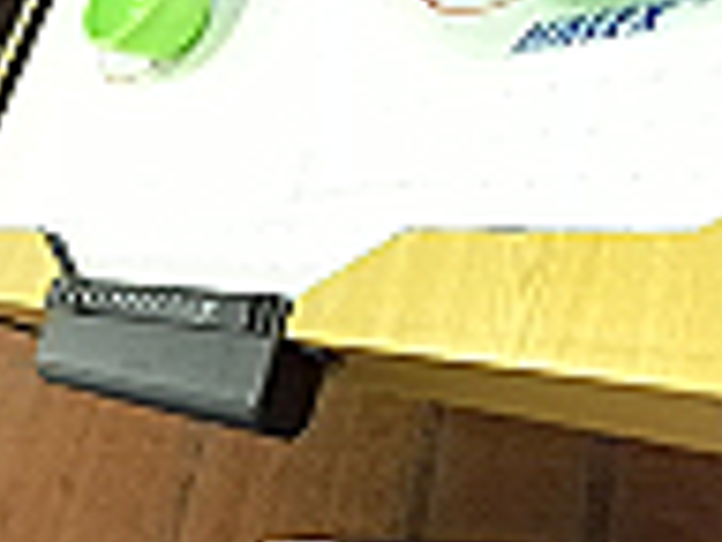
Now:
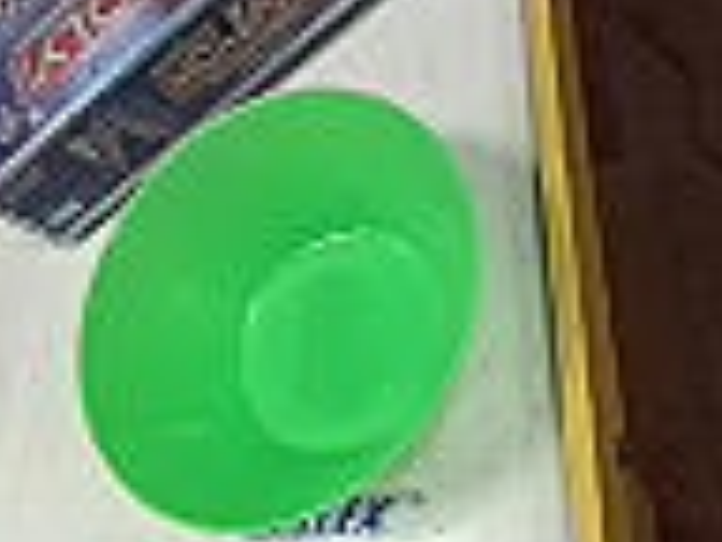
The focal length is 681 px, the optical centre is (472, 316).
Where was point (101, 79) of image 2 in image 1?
out of view
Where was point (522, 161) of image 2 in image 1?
out of view
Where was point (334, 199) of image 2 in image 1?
out of view
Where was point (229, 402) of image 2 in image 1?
out of view
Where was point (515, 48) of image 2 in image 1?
out of view
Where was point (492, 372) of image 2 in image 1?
out of view
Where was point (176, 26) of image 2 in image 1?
out of view
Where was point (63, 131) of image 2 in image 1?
out of view
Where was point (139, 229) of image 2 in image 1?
out of view
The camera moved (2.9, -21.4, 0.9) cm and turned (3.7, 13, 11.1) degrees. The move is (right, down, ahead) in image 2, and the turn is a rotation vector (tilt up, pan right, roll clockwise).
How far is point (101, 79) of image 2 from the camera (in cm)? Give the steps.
In image 1: out of view, so can't triangulate
Estimated depth ≈ 39.3 cm
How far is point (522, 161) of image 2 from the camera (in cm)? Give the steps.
In image 1: out of view, so can't triangulate
Estimated depth ≈ 34.2 cm
